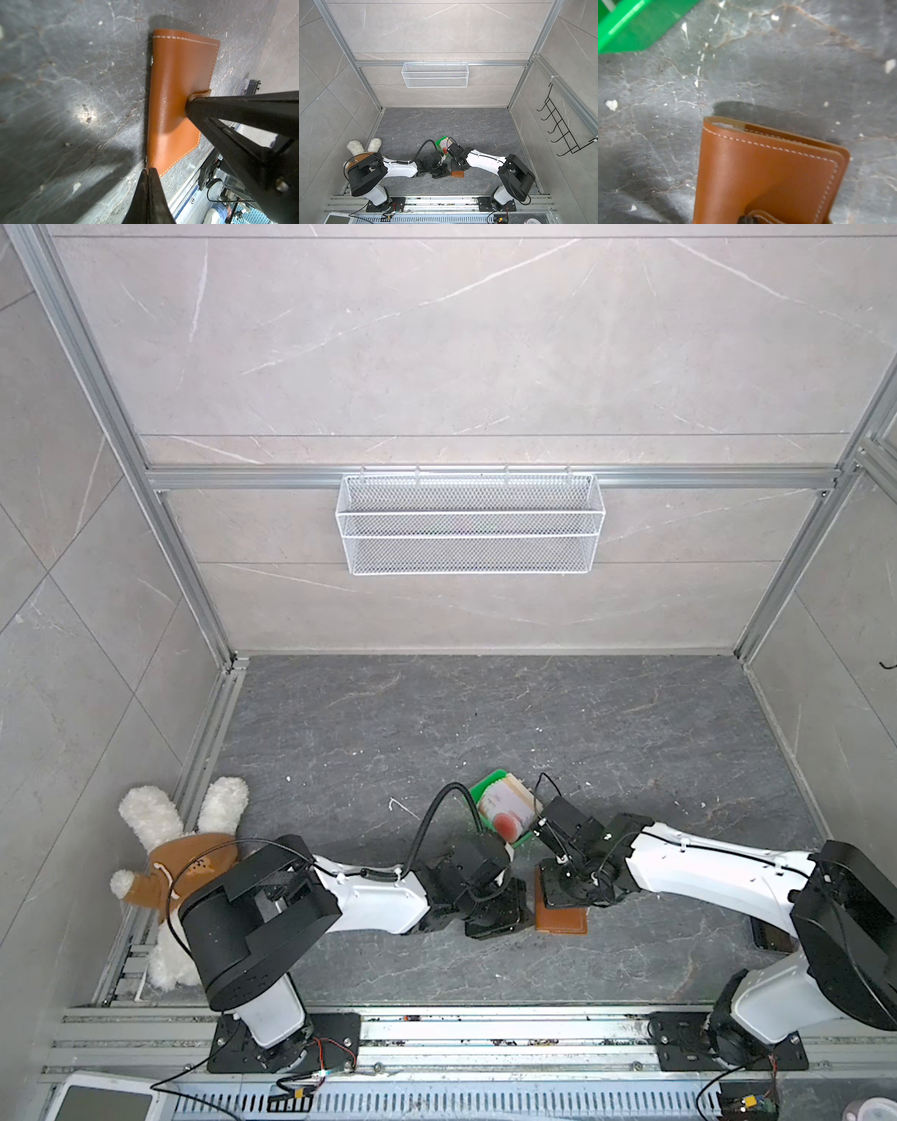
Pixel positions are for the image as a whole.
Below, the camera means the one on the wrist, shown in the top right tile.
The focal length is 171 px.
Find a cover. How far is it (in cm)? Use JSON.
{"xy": [766, 175], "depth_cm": 8.6}
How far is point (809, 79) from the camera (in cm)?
8.9
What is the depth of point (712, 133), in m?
0.086
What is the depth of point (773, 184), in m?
0.086
